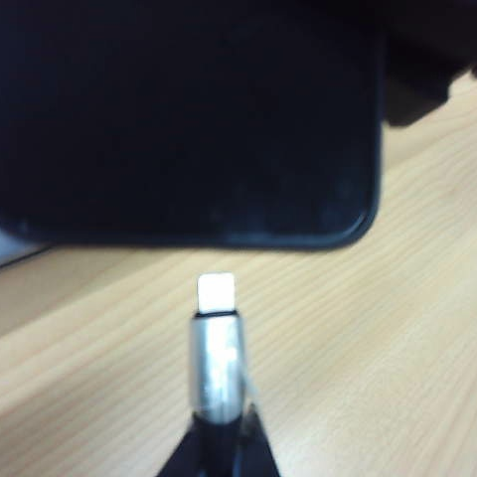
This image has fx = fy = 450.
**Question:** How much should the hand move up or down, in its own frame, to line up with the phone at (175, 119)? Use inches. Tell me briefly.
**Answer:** It's 2.3 inches up.

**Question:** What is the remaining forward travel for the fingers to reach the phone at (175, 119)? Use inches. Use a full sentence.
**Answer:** Along the tool axis, the phone at (175, 119) sits beyond the tool tip by 0.9 inches.

